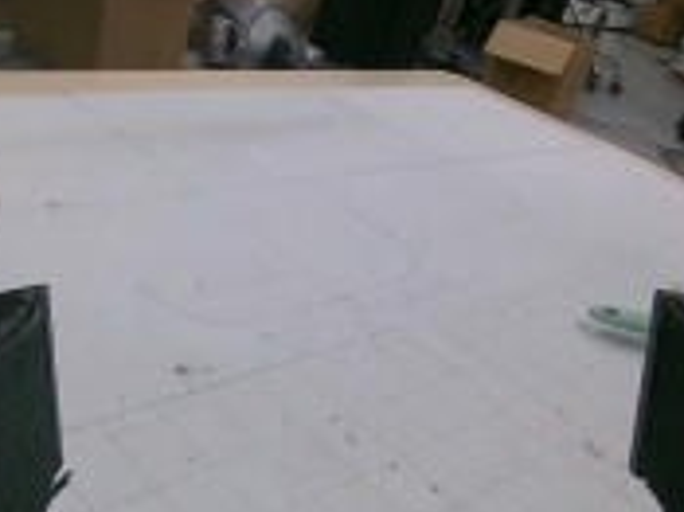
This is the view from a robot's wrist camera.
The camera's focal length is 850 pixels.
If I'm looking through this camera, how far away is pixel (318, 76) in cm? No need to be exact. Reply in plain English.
The distance from the camera to pixel (318, 76) comes out to 67 cm.

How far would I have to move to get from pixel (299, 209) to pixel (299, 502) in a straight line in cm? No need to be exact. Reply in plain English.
Measured point to point, pixel (299, 209) and pixel (299, 502) are 21 cm apart.

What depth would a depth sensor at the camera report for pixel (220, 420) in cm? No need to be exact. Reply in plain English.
From the lens, pixel (220, 420) is about 26 cm away.

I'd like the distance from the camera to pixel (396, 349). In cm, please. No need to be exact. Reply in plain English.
Along the camera's viewing axis, pixel (396, 349) is 33 cm out.

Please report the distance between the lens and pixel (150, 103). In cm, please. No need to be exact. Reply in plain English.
From the viewpoint of this photo, pixel (150, 103) is 50 cm away.

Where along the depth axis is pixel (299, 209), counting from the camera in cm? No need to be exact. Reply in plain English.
The estimated depth of pixel (299, 209) from the camera is 42 cm.

